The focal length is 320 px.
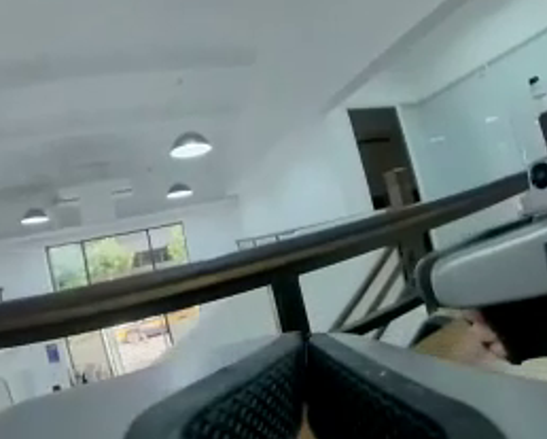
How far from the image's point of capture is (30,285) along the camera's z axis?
6.117 metres

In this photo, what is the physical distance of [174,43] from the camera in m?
4.006

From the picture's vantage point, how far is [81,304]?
48.8cm

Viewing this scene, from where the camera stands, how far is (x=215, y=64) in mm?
4734

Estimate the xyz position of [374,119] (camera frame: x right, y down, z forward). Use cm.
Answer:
(159.6, -157.9, 474.6)

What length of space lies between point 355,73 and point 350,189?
5.399 feet

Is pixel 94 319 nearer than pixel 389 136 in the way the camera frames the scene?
Yes

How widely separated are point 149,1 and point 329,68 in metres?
2.270

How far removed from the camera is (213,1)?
11.124 ft

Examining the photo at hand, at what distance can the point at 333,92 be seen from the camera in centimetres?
332.1

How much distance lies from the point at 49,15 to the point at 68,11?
23.7 cm

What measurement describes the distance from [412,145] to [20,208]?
7885 mm

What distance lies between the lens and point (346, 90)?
3.218m

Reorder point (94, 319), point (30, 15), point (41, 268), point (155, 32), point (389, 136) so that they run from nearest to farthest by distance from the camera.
point (94, 319) < point (30, 15) < point (155, 32) < point (389, 136) < point (41, 268)

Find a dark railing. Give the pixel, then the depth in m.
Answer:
(153, 287), 0.524 m

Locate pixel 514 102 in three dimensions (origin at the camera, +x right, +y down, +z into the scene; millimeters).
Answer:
(3061, -1442, 3249)

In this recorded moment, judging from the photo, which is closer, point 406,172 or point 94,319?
point 94,319

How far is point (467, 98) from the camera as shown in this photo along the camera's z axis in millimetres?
3869
